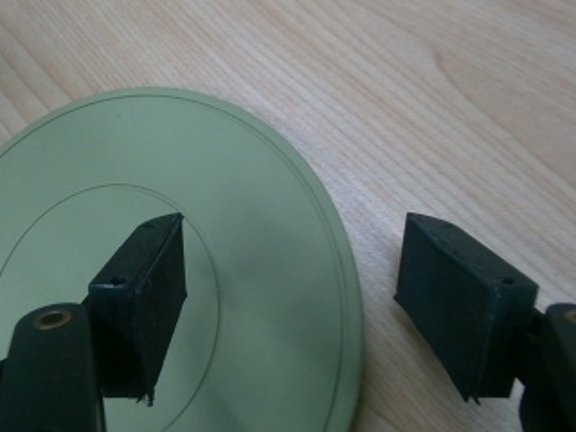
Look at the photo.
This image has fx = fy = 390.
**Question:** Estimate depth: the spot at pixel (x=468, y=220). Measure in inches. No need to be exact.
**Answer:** 5 inches

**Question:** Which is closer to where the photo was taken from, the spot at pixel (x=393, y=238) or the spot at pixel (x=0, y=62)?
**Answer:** the spot at pixel (x=393, y=238)

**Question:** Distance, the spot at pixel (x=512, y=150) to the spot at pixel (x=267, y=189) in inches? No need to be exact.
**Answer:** 3 inches

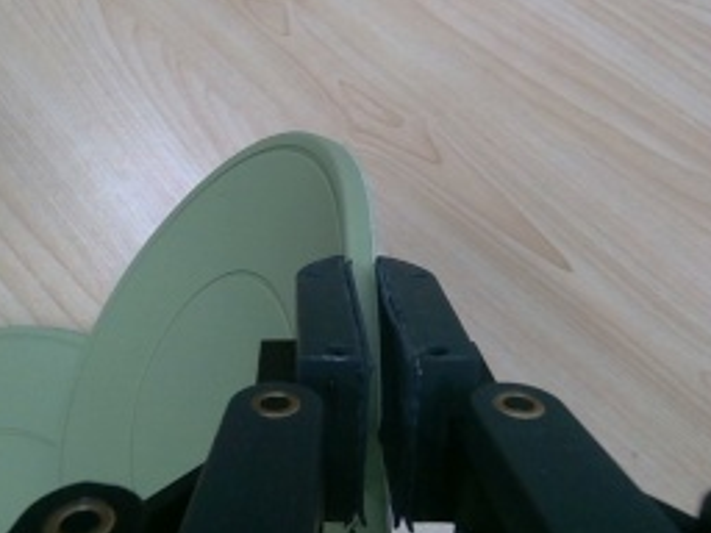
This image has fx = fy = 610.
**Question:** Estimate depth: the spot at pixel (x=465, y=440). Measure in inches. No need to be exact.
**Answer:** 3 inches

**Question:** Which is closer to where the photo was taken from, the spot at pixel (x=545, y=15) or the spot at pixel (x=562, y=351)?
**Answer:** the spot at pixel (x=562, y=351)

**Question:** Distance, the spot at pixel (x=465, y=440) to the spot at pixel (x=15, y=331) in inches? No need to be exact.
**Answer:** 8 inches

